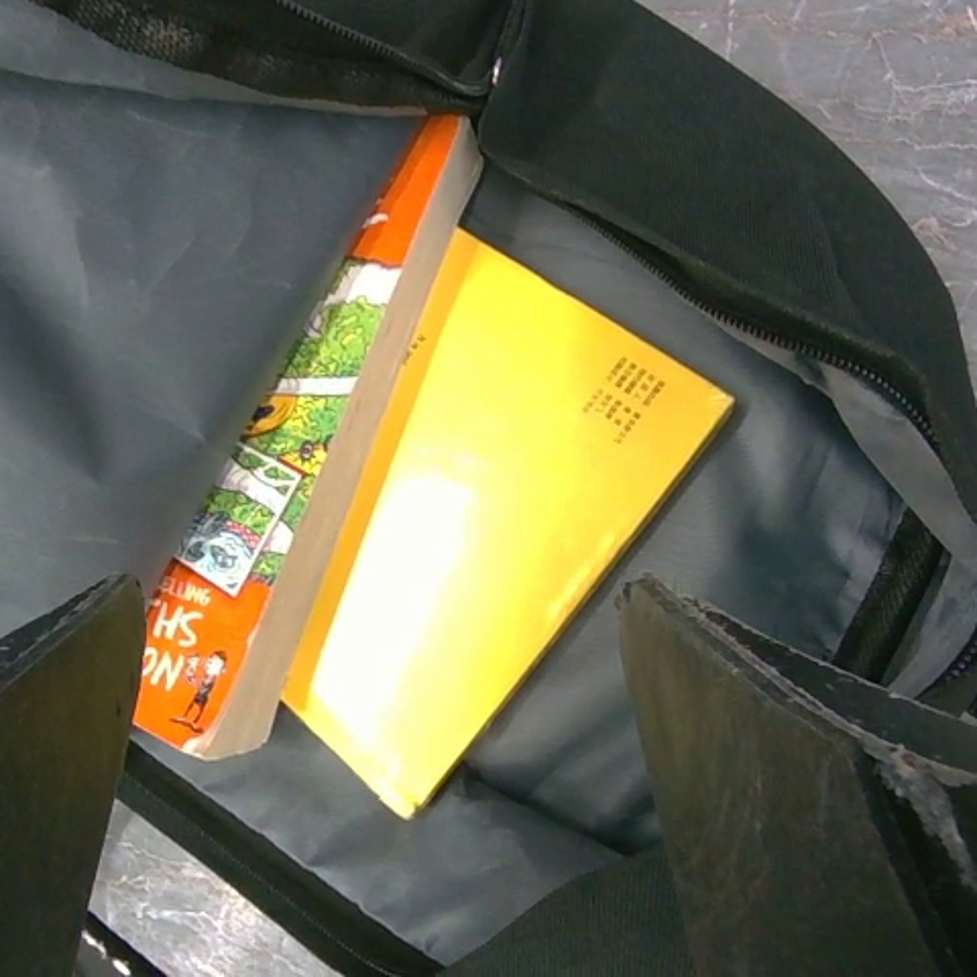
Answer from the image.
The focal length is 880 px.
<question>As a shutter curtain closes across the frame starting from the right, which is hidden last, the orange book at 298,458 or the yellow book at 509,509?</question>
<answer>The orange book</answer>
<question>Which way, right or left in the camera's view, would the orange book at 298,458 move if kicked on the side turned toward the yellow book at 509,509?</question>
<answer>Left</answer>
